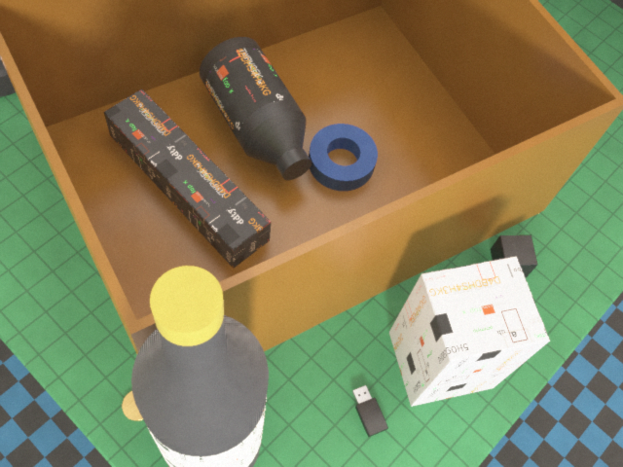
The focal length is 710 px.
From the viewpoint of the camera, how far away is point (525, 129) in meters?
0.65

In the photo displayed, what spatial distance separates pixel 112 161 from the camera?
666 millimetres

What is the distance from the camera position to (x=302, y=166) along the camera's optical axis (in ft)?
2.11

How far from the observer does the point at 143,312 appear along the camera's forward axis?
60.1cm

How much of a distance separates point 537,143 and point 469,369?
17.0cm

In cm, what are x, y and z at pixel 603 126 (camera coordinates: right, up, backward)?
(22.9, 8.4, -55.7)

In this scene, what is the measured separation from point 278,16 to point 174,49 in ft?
0.37

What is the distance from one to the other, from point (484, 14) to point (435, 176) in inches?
6.13

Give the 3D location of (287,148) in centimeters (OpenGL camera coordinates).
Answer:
(-2.1, 7.6, -63.5)

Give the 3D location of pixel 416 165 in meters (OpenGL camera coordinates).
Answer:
(0.103, 0.066, -0.694)

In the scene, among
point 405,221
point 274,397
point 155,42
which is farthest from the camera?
point 155,42

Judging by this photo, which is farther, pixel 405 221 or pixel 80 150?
pixel 80 150

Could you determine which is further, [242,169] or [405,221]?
[242,169]

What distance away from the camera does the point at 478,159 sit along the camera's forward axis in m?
0.70

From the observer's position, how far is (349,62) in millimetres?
747

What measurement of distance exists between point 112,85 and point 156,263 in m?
0.18

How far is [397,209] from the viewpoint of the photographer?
18.72 inches

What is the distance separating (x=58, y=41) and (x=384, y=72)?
32.6 cm

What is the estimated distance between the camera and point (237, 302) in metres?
0.47

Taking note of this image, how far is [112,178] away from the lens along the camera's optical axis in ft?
2.16

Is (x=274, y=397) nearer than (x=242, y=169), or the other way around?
(x=274, y=397)

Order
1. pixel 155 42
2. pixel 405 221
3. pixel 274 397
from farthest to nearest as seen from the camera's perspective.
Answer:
pixel 155 42
pixel 274 397
pixel 405 221

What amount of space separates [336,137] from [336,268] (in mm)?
204
